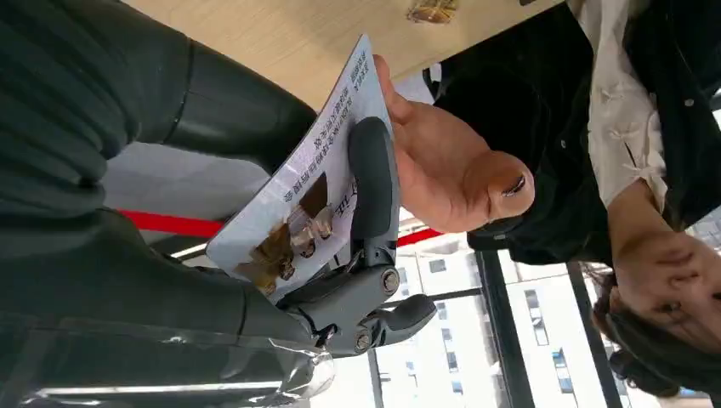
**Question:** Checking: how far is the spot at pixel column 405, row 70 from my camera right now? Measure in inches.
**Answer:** 22.8 inches.

